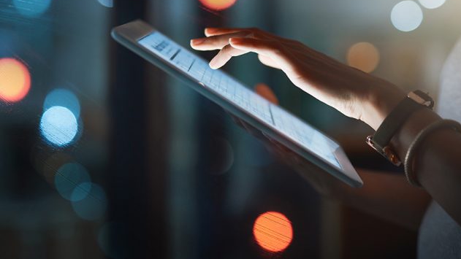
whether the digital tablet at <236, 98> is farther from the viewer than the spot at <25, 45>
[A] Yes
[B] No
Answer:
[B]
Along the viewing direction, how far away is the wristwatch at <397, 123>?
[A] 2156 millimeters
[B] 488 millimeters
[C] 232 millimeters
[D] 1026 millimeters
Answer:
[B]
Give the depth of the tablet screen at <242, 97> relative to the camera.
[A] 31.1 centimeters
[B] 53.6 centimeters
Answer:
[B]
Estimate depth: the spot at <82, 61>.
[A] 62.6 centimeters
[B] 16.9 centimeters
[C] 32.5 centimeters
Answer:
[A]
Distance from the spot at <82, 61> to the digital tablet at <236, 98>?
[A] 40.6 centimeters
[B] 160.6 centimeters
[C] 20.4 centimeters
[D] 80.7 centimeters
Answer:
[C]
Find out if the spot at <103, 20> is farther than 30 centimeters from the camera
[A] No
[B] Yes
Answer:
[B]
